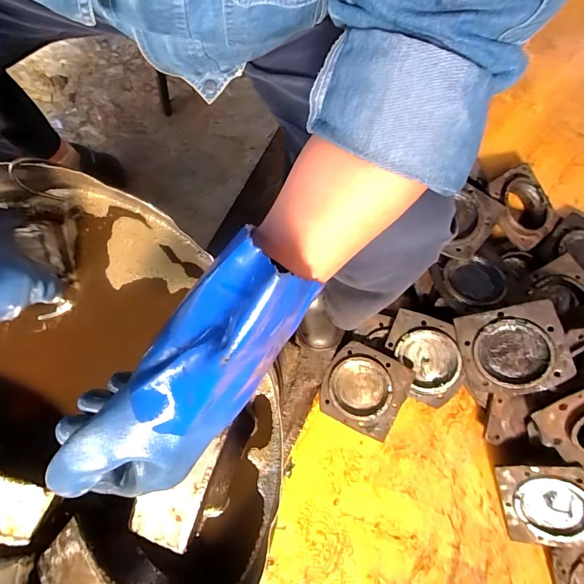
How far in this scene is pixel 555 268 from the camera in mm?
836

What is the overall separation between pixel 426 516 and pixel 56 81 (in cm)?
123.4

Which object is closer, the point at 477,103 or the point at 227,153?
the point at 477,103

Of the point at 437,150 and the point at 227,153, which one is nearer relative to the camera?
the point at 437,150

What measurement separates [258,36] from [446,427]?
0.797 m

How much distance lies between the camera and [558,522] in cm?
77.3

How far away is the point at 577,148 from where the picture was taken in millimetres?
1034

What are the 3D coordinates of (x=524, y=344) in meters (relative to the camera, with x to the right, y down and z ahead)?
(0.424, 0.096, 0.716)

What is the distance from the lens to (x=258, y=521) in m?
0.411

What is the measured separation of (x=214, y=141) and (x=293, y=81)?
0.481 metres

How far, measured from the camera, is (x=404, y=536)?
30.15 inches

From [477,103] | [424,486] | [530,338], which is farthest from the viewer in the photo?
[424,486]

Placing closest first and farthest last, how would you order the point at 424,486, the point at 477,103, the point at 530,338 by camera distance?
1. the point at 477,103
2. the point at 530,338
3. the point at 424,486

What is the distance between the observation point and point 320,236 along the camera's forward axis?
231mm

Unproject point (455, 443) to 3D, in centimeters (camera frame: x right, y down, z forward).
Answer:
(33.9, 31.5, 81.1)

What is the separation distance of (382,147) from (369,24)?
0.238ft

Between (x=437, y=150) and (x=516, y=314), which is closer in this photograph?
(x=437, y=150)

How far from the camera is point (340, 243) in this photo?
0.789 ft

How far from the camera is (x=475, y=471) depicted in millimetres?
815

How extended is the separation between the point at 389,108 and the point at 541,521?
90.0 cm

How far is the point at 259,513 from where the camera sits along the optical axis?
0.410m

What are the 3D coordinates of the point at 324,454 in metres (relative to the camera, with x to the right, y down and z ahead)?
(0.063, 0.326, 0.766)

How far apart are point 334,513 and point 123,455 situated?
66.7 centimetres
